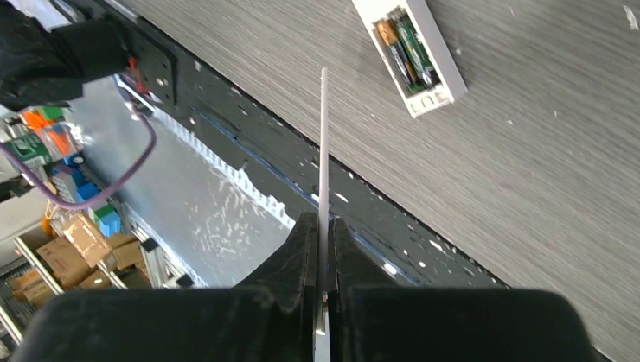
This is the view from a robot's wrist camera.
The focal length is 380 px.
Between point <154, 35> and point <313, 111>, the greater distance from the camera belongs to point <154, 35>.
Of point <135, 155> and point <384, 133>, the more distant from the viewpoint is point <135, 155>.
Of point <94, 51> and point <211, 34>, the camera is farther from point <94, 51>.
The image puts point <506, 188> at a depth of 22.9 centimeters.
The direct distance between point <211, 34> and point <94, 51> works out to 15.5 centimeters.
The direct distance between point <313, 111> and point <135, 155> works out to 43.3 centimeters.
